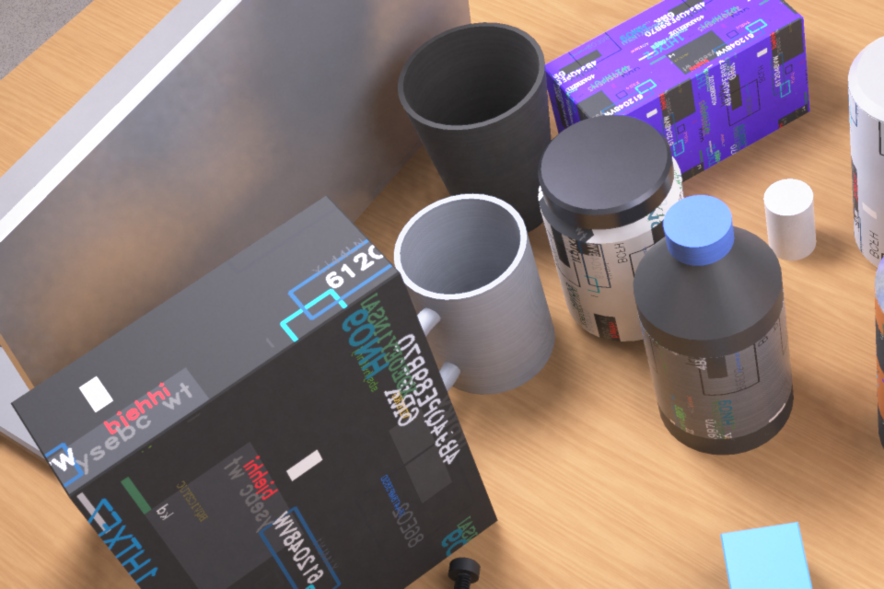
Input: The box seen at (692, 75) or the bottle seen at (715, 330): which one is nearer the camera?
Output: the bottle
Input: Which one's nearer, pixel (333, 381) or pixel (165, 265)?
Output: pixel (333, 381)
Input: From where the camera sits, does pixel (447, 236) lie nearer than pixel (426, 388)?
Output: no
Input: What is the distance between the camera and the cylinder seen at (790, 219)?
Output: about 827 mm
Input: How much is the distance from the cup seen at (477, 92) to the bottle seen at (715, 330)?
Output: about 250 mm
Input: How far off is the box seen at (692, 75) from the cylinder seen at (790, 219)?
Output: about 94 mm
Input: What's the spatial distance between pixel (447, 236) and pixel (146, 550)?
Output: about 261 mm
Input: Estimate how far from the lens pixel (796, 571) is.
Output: about 707 mm
